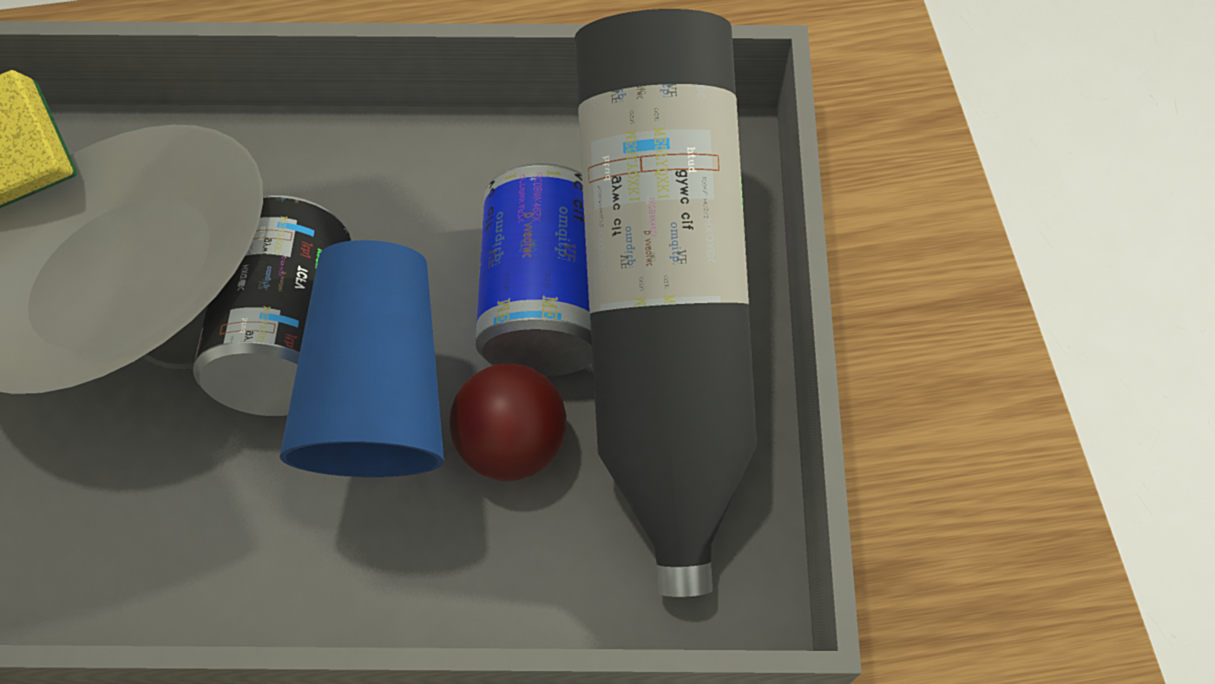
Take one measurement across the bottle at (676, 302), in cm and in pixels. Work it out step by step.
Real size ~ 8.5 cm
Edges: (589, 307), (748, 298)
Size in the image = sqrt((748 - 589)**2 + (307 - 298)**2) = 159 px
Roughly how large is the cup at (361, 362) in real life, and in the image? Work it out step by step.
Real size ~ 13.0 cm
Edges: (361, 240), (361, 476)
Size in the image = 476 - 240 = 236 px
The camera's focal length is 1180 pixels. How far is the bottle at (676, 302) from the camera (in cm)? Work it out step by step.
Distance from the camera = focal length * real size / size in the image = 1180 * 8.5 / 159 = 63.1 cm
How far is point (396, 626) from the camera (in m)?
0.656
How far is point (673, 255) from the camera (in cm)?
61.3
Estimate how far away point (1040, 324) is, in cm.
153.8
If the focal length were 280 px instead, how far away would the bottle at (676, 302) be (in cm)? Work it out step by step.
Distance from the camera = focal length * real size / size in the image = 280 * 8.5 / 159 = 15.0 cm
